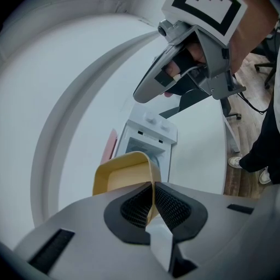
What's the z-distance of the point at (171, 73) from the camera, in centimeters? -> about 7.8 cm
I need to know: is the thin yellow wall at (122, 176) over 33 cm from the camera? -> no
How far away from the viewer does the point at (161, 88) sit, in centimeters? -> about 9.9 cm
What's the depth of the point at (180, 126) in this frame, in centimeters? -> about 38.8 cm
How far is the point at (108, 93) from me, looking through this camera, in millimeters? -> about 719 mm
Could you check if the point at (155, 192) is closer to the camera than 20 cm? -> yes
